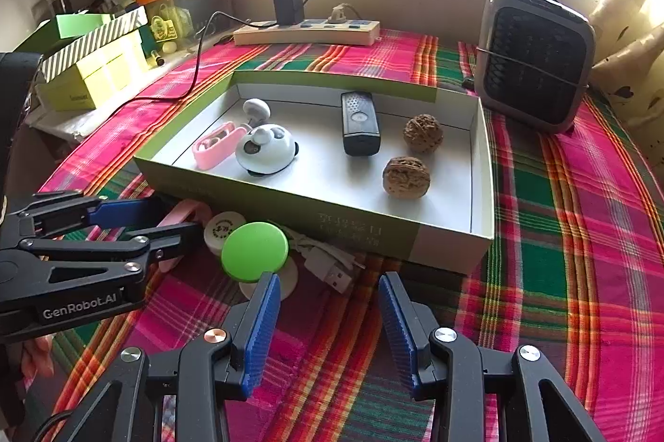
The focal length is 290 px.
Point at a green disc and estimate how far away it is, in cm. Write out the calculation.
Pixel: (256, 248)
Edges: (223, 266), (285, 235)
Span in pixels = √((285 − 223)² + (266 − 235)²) = 69 px
True span ≈ 3.3 cm
Distance from the camera = focal length × true span ÷ span in pixels = 290 × 3.3 ÷ 69 = 13.9 cm
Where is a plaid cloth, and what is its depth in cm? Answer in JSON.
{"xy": [346, 439], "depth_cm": 9.8}
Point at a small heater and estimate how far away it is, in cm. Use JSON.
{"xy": [536, 51], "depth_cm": 18.4}
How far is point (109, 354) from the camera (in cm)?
12.2
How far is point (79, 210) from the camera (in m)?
0.135
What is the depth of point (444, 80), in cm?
30.4
